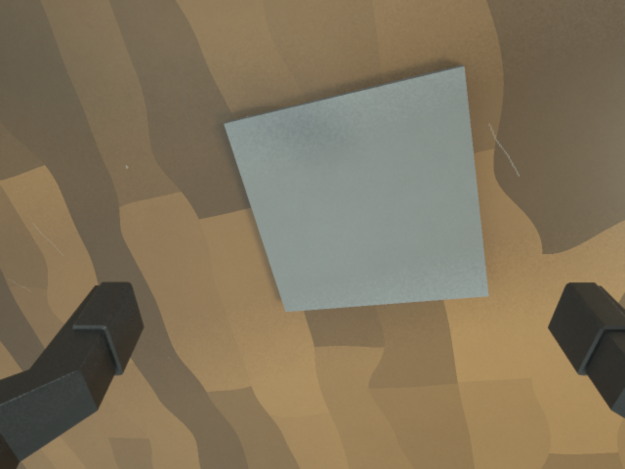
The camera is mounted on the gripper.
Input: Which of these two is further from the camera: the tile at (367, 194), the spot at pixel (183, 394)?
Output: spot at pixel (183, 394)
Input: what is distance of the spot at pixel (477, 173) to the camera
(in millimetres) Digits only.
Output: 189
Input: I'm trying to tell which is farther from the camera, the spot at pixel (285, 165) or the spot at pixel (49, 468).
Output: spot at pixel (49, 468)
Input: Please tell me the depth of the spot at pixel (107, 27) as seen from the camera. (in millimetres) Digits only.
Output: 199
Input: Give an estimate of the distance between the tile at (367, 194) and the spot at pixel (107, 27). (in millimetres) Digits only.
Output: 145
